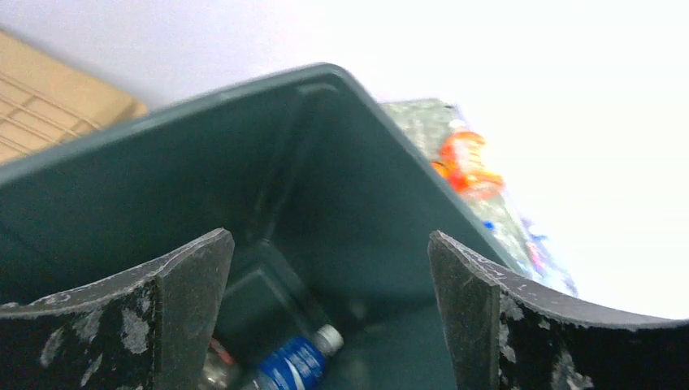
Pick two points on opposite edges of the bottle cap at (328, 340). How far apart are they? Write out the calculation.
True span ≈ 4.1 cm
Edges: (318, 330), (338, 350)
Apparent span = sqrt((338 - 318)^2 + (350 - 330)^2) = 28 px
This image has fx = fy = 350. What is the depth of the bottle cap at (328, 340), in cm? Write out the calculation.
Distance = focal length * true span / apparent span = 350 * 4.1 / 28 = 51.2 cm
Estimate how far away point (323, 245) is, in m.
0.45
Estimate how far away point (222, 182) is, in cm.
34.5
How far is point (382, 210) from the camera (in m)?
0.35
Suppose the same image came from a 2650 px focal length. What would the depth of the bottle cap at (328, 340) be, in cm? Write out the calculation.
Distance = focal length * true span / apparent span = 2650 * 4.1 / 28 = 388.0 cm
